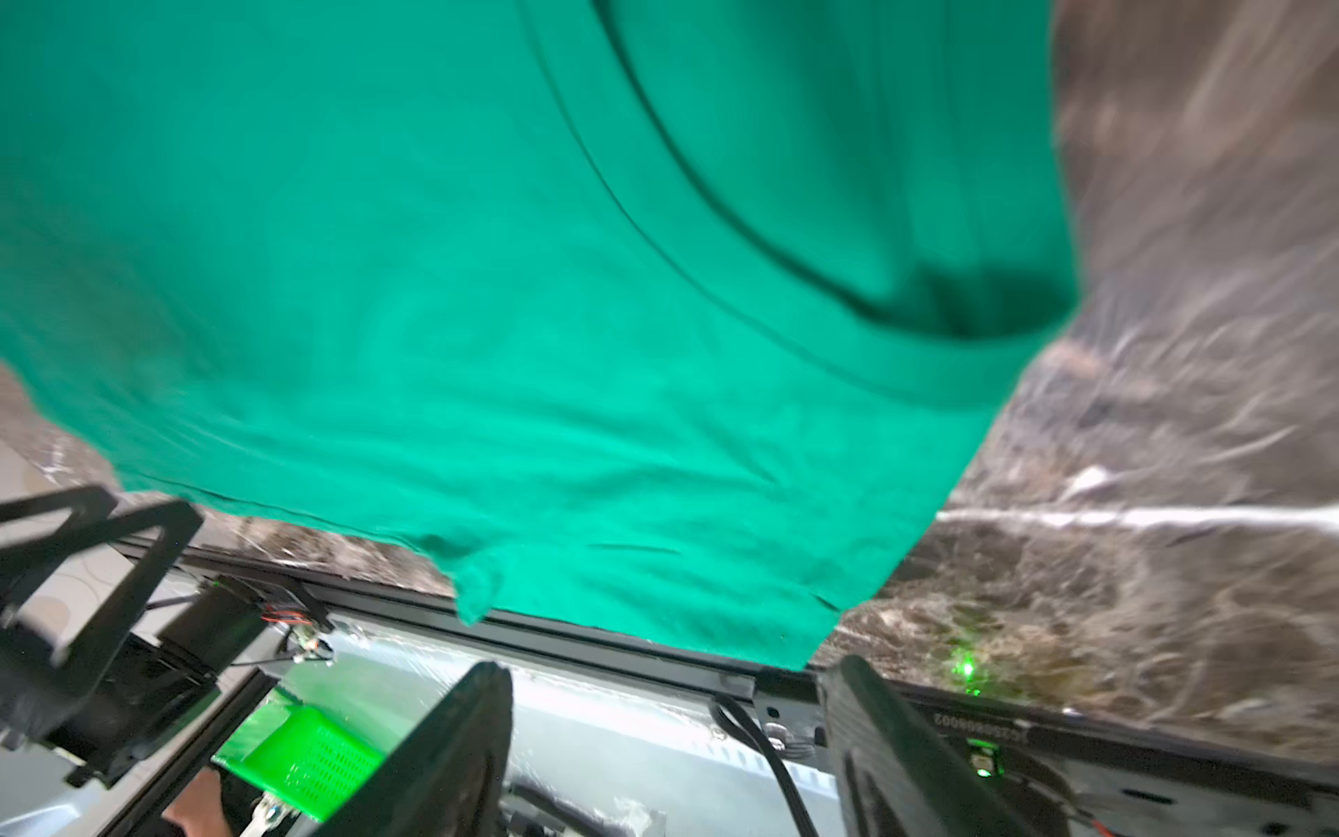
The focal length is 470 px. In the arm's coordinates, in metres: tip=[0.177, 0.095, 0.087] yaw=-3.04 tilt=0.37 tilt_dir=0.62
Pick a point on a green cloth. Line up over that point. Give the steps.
Green cloth: at (588, 298)
Spot straight below the gripper: (748, 434)
Error right in the picture: about -0.055 m
Error up in the picture: about 0.037 m
Picture right, in the arm's axes = (cos(yaw), sin(yaw)) = (cos(-3.04), sin(-3.04)) = (-0.995, -0.101)
Picture up, in the arm's axes = (-sin(yaw), cos(yaw)) = (0.101, -0.995)
Move = error right * picture right + error up * picture up = -0.055 * (-0.995, -0.101) + 0.037 * (0.101, -0.995) = (0.058, -0.031) m
New position = tip + move = (0.177, 0.095) + (0.058, -0.031) = (0.235, 0.064) m
Length of the move = sqrt(0.058^2 + (-0.031)^2) = 0.066 m
Lined up already (within 0.02 m)? 0.066 >= 0.02, so no
